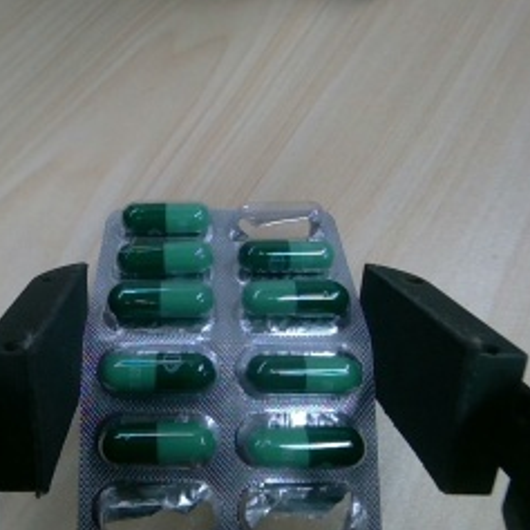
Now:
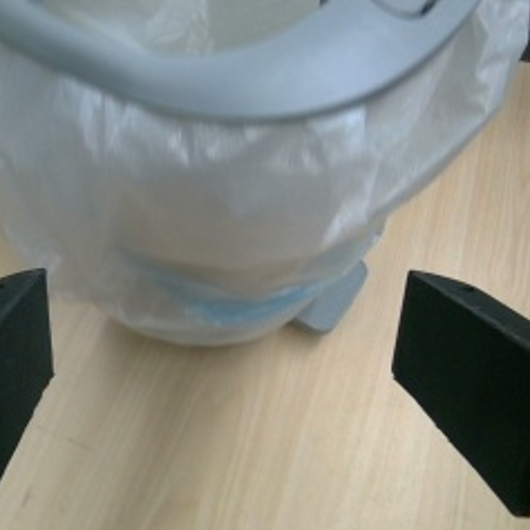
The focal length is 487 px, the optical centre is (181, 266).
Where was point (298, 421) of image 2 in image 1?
[315, 89]
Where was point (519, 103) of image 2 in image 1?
out of view
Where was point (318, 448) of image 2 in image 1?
[344, 129]
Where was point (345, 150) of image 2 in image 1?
out of view
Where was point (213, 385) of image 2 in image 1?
[180, 27]
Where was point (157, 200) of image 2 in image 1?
out of view
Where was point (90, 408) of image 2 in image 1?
out of view
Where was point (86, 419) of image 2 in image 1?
out of view
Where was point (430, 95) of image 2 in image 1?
out of view
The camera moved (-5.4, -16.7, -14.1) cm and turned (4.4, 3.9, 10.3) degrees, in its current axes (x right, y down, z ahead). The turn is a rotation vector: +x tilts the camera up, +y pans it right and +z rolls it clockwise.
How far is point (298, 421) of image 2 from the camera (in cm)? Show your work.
In image 1: (315, 89)
Lens distortion: small
Without the rotation = (315, 89) rotated by (-4.4, -3.9, -10.3) degrees = (248, 115)
Parallax in y = 115 − 421 = -306 px
Pixels from centre = 115 − 266 = -151 px
Depth = (focal length × move down − pixels from centre × move ahead) ÷ parallax = (487 × (-16.7) − (-151) × (-14.1)) ÷ (-306) = (-8132.9 − 2129.1) ÷ (-306) = -10262 ÷ (-306) = 33.5 cm
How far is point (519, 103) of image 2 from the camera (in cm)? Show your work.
In image 1: out of view, so can't triangulate
Depth by eye ≈ 45.5 cm
